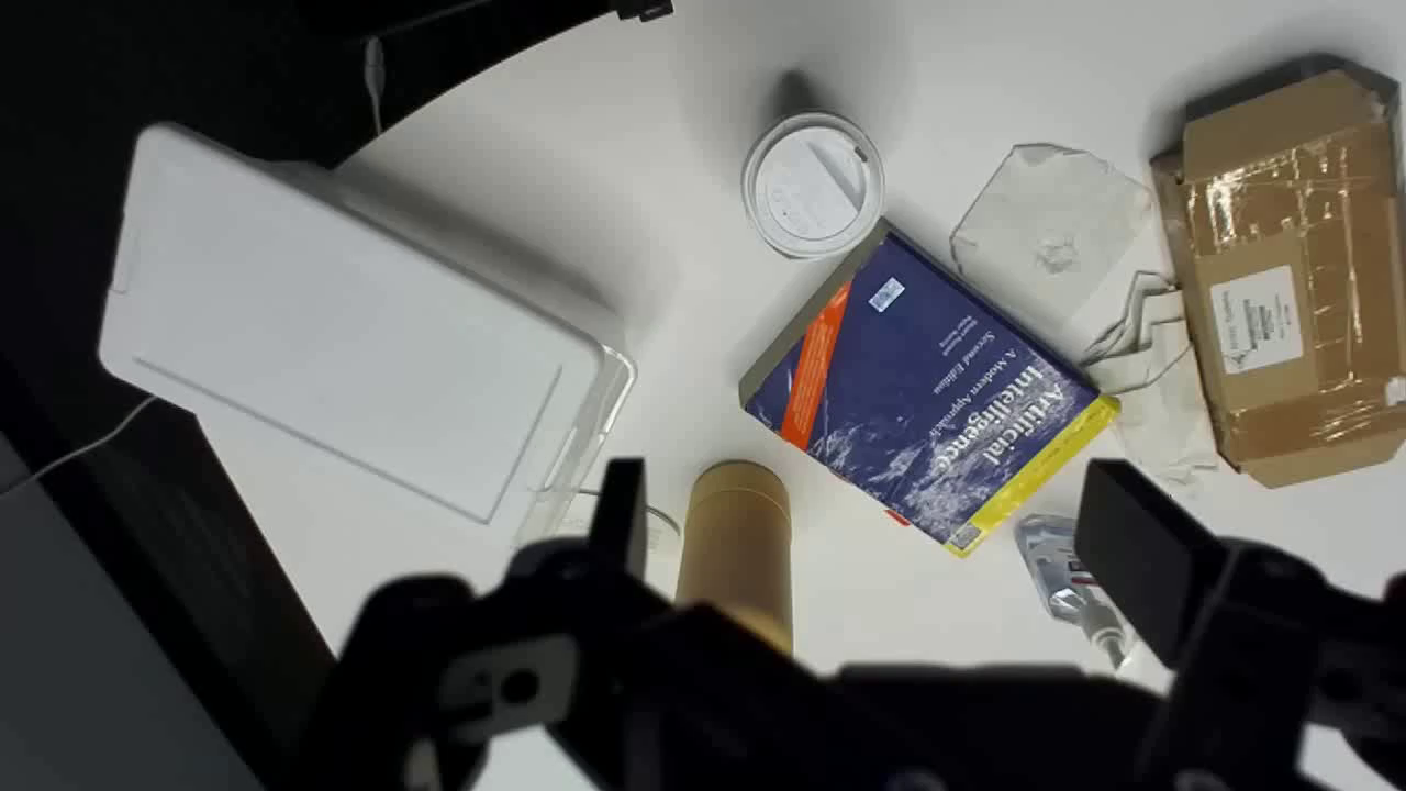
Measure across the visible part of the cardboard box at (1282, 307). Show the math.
Physical size ≈ 30.8 cm
Edges: (1272, 90), (1291, 483)
Apparent size = sqrt((1291 - 1272)^2 + (483 - 90)^2) = 393 px
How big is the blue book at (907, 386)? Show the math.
Physical size ≈ 24.6 cm
Edges: (804, 308), (1038, 486)
Apparent size = sqrt((1038 - 804)^2 + (486 - 308)^2) = 294 px
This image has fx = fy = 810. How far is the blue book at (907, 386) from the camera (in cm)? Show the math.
Distance = focal length * physical size / apparent size = 810 * 24.6 / 294 = 67.8 cm
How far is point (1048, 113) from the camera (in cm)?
58.6
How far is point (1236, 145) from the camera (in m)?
0.553
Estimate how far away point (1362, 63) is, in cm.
55.6
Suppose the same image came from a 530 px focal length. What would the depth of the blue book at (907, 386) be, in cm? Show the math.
Distance = focal length * physical size / apparent size = 530 * 24.6 / 294 = 44.3 cm
